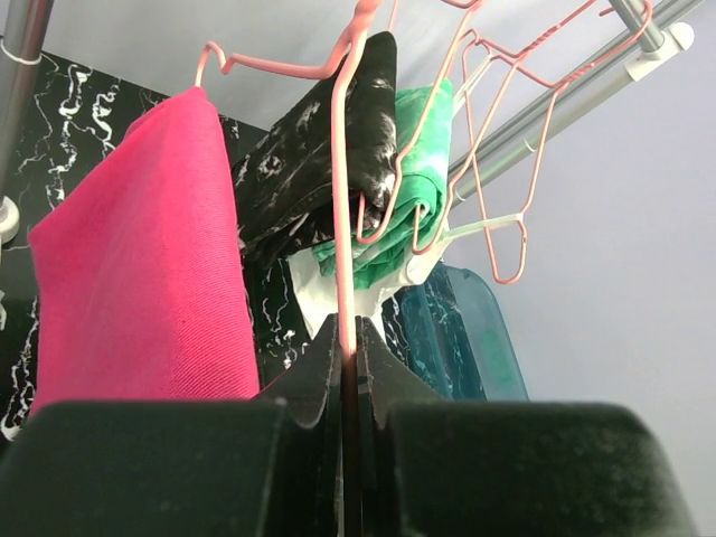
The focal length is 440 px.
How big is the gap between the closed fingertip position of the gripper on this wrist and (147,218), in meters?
0.15

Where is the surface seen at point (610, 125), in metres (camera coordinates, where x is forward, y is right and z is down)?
(0.821, 0.476, -0.279)

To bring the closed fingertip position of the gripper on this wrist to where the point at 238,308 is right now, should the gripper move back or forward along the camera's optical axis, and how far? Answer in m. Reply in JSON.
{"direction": "forward", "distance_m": 0.067}

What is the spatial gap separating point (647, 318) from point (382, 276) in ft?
1.56

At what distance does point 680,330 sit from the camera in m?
0.70

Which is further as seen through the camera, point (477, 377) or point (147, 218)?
point (477, 377)

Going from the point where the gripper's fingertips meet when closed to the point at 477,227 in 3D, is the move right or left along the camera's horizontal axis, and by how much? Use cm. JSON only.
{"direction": "right", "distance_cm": 13.7}

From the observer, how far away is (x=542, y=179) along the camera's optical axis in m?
0.91

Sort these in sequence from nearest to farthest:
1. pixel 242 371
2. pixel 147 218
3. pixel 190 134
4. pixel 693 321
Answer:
1. pixel 242 371
2. pixel 147 218
3. pixel 190 134
4. pixel 693 321

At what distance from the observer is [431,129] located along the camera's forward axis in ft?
1.64

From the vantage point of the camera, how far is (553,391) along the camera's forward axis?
83.5cm

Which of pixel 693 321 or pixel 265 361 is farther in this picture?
pixel 693 321

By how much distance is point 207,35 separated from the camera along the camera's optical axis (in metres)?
0.64

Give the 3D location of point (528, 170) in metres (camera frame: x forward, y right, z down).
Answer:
(0.937, 0.365, -0.220)

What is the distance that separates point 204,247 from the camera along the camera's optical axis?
8.69 inches

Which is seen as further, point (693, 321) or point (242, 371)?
point (693, 321)

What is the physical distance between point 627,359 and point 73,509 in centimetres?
87.8

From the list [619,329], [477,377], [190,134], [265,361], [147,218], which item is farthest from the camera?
[477,377]

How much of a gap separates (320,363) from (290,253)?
1.505ft

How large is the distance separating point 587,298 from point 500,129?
16.44 inches

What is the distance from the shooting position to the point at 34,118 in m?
0.56

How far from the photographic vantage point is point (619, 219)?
31.10 inches

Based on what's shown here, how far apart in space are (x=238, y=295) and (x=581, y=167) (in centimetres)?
83.4

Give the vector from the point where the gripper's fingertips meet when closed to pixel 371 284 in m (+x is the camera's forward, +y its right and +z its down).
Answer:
(0.506, 0.020, -0.001)

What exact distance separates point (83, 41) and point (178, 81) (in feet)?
0.44

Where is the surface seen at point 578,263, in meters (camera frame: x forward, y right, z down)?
(0.832, 0.421, -0.018)

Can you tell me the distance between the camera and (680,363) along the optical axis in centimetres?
69.3
